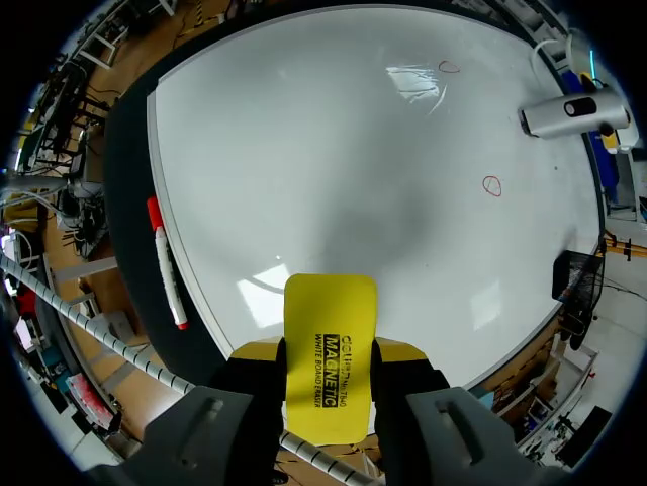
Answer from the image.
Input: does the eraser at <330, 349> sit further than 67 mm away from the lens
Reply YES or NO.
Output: YES
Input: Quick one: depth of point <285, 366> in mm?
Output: around 88 mm
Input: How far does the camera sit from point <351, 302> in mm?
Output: around 98 mm
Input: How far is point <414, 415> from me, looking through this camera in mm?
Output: around 43 mm
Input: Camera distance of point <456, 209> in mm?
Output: around 186 mm
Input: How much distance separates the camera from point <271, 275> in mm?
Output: around 188 mm
